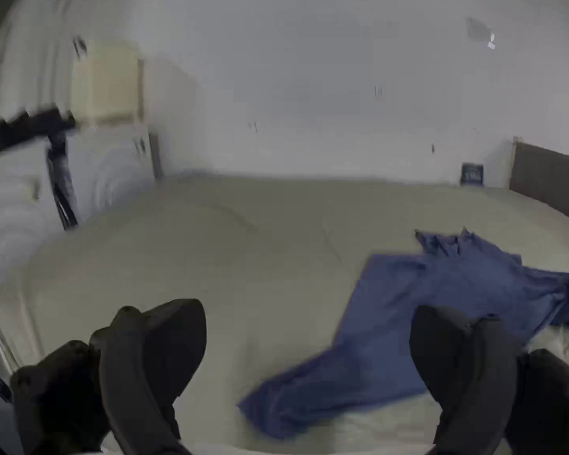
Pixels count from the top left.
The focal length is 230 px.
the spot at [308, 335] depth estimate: 29 centimeters.
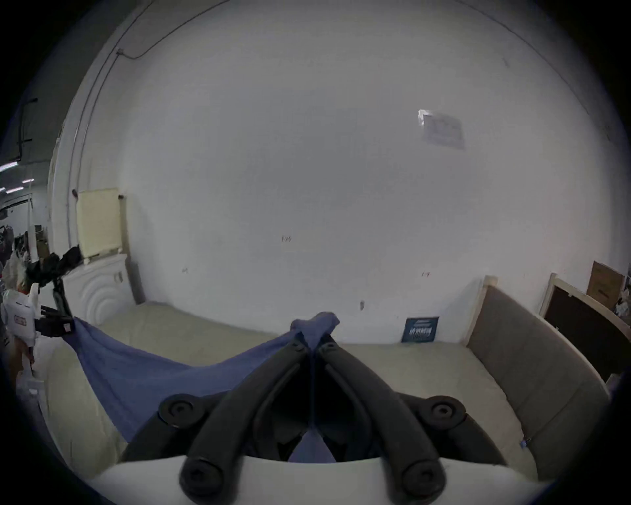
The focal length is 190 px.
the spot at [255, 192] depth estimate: 74 centimeters.
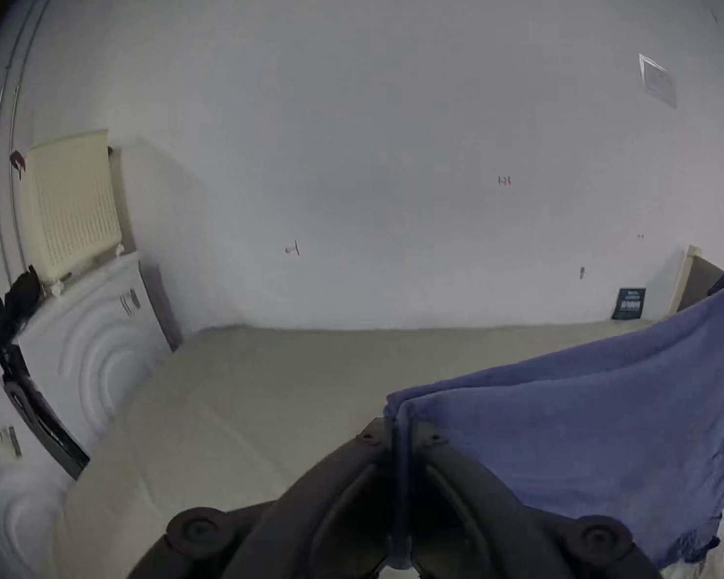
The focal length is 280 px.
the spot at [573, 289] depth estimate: 78 centimeters.
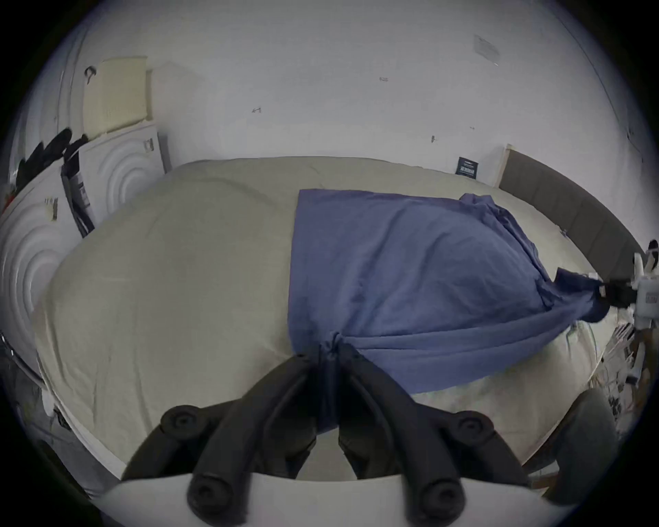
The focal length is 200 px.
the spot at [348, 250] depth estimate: 29 centimeters.
